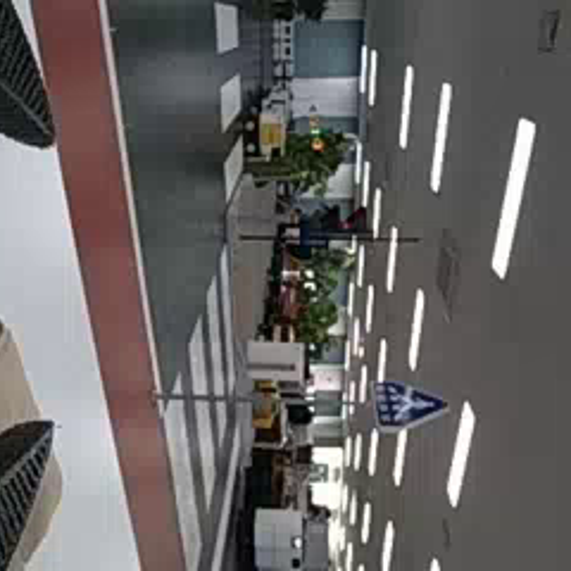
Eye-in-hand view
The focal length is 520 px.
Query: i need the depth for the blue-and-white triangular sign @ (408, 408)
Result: 3.34 metres
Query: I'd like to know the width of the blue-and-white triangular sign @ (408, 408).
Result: 0.47 metres
